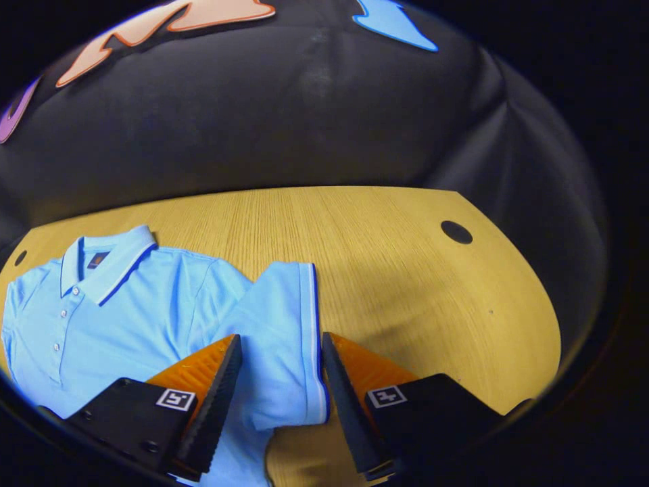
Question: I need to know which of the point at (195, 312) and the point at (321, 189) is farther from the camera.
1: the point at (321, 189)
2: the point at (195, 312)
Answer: 1

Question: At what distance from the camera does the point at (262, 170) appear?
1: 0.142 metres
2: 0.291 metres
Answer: 2

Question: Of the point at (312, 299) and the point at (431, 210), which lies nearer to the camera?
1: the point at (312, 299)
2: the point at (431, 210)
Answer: 1

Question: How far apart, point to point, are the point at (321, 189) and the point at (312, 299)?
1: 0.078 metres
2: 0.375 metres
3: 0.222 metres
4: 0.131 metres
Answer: 3

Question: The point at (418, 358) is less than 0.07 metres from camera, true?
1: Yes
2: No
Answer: 2

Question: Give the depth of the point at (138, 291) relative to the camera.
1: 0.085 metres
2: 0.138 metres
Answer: 2

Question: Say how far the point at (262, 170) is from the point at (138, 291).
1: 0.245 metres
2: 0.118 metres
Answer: 1

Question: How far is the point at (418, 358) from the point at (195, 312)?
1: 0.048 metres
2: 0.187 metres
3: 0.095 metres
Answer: 2

